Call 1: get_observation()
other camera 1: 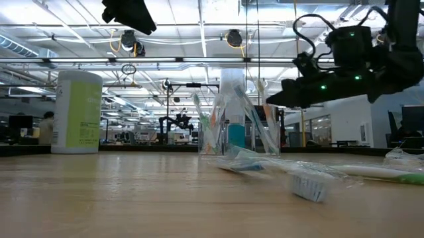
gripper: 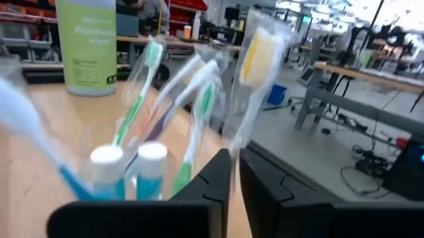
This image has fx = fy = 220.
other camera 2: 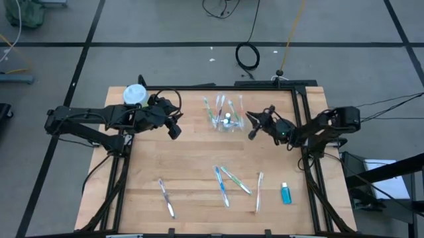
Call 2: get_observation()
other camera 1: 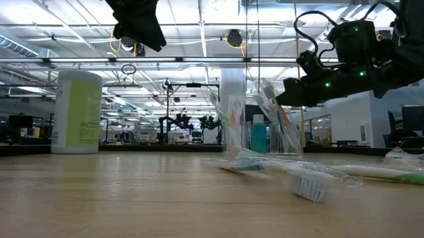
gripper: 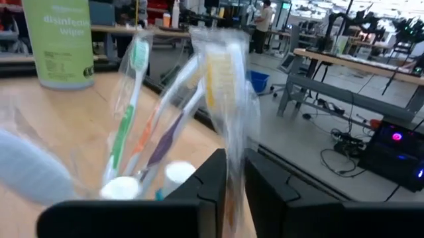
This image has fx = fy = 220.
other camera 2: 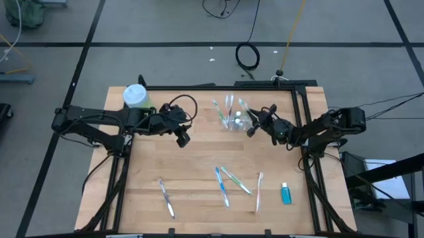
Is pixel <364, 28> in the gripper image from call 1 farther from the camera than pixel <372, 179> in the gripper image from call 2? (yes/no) Yes.
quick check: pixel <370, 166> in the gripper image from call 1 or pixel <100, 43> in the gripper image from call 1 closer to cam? pixel <100, 43> in the gripper image from call 1
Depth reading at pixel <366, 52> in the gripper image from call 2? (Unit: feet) 8
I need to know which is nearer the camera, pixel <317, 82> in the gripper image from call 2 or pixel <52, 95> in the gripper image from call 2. pixel <52, 95> in the gripper image from call 2
